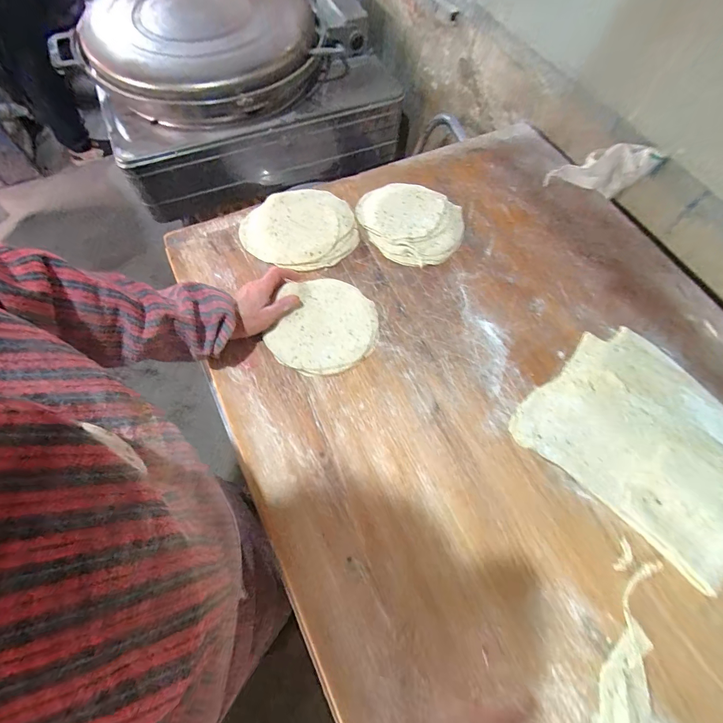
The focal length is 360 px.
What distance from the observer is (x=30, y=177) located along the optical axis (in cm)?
194.4

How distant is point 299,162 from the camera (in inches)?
43.24

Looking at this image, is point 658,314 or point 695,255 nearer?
point 658,314

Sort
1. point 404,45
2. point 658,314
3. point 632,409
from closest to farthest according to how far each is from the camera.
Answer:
point 632,409 < point 658,314 < point 404,45

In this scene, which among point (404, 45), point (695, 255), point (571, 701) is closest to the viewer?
point (571, 701)

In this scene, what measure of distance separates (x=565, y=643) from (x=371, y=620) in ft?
0.73

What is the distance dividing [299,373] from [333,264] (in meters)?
0.21

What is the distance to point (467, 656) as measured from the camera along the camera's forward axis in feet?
1.29

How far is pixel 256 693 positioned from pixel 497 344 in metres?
1.19

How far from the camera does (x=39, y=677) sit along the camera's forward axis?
0.13 m

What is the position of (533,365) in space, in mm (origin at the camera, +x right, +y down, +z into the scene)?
(263, 6, 544)

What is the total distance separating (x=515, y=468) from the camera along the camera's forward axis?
48.1 cm

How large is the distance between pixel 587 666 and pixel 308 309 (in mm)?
562

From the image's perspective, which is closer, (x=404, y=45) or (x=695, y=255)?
(x=695, y=255)

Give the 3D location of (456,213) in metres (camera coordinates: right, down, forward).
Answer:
(0.172, -0.269, 0.649)

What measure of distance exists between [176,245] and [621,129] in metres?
0.84

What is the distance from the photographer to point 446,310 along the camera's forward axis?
579 millimetres

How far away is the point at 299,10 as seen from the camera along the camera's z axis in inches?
40.59

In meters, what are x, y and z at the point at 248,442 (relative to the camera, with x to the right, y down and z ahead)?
(-0.151, 0.109, 0.477)

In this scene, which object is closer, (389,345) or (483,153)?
(389,345)

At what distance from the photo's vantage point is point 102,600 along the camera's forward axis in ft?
0.53

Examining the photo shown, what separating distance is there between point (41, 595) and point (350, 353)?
41.0 centimetres

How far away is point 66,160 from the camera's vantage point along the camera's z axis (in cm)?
202.0
